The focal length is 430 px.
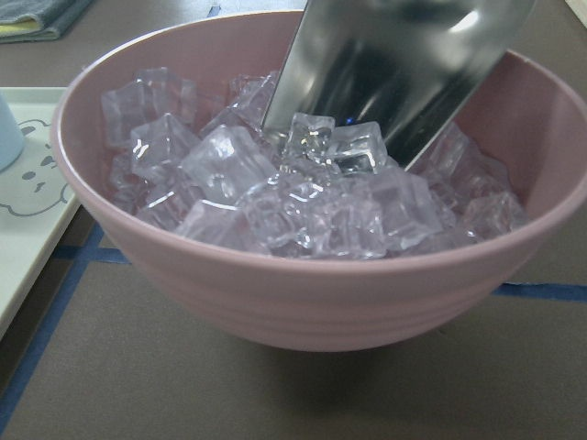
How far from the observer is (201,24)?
0.723 feet

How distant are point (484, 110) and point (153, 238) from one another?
163mm

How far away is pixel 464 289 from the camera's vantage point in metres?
0.12

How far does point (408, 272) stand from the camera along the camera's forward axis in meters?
0.10

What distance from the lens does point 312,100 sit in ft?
0.64

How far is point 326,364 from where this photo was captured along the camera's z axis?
203 millimetres

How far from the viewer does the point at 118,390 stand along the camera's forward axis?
0.20 m

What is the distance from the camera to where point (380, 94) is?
18.6 cm

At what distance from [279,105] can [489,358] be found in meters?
0.15

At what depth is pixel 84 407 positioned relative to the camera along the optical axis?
19.9cm

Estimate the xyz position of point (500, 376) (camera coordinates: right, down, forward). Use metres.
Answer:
(0.093, 0.070, 0.193)

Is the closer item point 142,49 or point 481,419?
point 481,419

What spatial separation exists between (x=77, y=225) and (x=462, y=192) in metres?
0.23

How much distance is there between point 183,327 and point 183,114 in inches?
4.35

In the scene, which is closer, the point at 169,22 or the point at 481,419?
the point at 481,419

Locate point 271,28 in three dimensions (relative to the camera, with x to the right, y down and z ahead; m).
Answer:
(-0.012, -0.106, 0.233)

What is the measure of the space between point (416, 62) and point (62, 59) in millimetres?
370

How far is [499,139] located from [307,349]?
131 mm

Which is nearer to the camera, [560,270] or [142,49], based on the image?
[142,49]

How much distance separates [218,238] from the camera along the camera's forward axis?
0.395 ft

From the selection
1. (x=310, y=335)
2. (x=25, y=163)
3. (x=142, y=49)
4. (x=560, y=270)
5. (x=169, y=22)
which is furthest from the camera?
(x=169, y=22)

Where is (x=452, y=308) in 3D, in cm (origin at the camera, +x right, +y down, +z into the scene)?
(4.9, 2.6, 13.1)

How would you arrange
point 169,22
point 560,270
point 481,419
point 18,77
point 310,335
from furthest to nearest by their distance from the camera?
1. point 169,22
2. point 18,77
3. point 560,270
4. point 481,419
5. point 310,335
